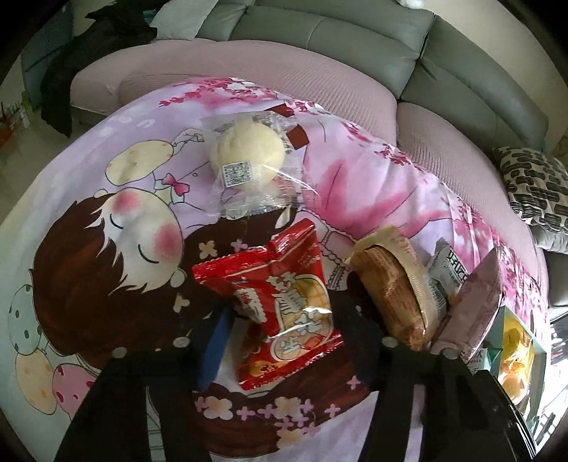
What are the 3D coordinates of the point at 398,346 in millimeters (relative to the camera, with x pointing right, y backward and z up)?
(45, -70, -40)

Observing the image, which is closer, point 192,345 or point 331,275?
point 192,345

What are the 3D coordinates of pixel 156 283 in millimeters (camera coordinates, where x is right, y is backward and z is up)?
(-80, -121, -24)

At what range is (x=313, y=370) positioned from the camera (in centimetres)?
11.7

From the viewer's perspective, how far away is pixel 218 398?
0.099 m

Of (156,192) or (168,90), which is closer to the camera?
(156,192)

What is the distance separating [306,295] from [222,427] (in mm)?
95

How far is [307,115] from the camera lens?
0.248m

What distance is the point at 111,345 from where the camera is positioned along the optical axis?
9.4cm

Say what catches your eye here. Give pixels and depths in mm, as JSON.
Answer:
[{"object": "cartoon-print blanket", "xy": [106, 248], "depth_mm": 118}, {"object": "wrapped pale bun", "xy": [246, 156], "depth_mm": 131}, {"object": "brown biscuit pack", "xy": [394, 288], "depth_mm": 121}, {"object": "grey-white sachet", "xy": [447, 273], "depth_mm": 145}, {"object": "red snack packet", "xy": [280, 305], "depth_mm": 91}]

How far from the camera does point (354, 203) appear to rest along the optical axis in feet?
0.613

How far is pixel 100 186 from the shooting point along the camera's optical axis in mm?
135

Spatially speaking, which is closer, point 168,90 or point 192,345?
point 192,345

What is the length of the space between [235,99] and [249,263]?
0.793 ft

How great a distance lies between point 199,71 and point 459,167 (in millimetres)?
595

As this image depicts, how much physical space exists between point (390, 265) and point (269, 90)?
0.313m

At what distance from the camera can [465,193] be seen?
28.8 cm

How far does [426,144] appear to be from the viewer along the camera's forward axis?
1.147ft
